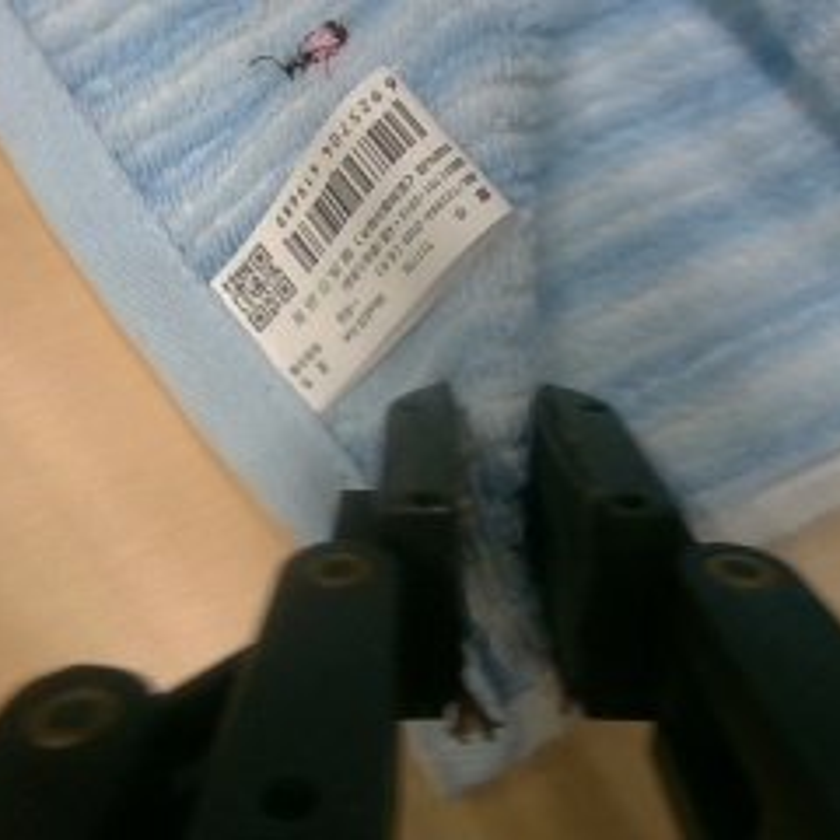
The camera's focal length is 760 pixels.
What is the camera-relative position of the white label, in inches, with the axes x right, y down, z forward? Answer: (-0.4, -1.1, 4.8)
